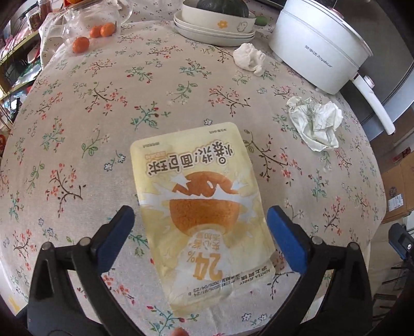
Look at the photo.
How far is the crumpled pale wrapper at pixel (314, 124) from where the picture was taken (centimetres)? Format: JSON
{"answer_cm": 15.1}
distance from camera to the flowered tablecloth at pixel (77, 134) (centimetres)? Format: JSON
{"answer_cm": 13.6}
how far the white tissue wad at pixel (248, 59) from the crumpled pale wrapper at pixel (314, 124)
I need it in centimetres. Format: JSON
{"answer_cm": 13.7}
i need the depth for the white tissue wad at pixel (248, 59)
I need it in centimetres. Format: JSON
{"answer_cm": 19.8}
